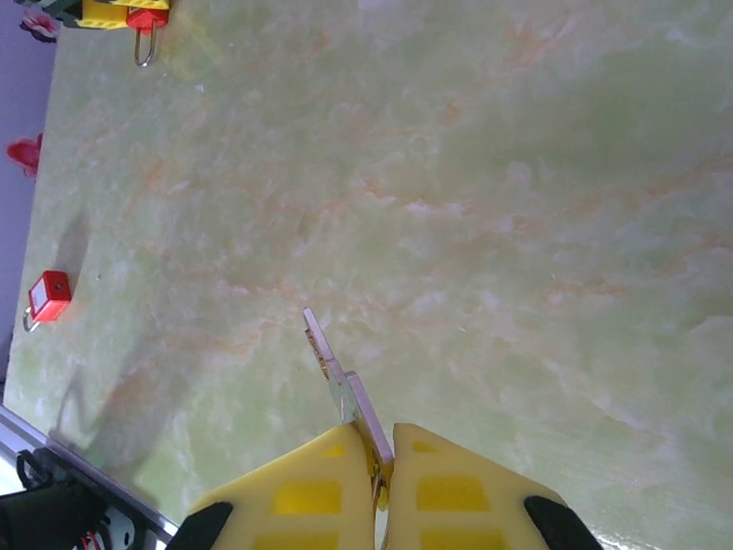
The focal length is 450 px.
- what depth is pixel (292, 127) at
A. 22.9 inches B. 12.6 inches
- B.
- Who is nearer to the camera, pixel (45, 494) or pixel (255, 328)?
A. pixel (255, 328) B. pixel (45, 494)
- A.
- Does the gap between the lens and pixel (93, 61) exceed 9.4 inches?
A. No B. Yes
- B.
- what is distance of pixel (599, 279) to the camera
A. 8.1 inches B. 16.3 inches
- A.
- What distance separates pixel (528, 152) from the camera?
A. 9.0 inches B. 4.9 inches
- A.
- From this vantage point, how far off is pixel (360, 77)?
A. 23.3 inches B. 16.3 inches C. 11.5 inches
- C.
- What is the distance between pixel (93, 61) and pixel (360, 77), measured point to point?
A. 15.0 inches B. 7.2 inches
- A.
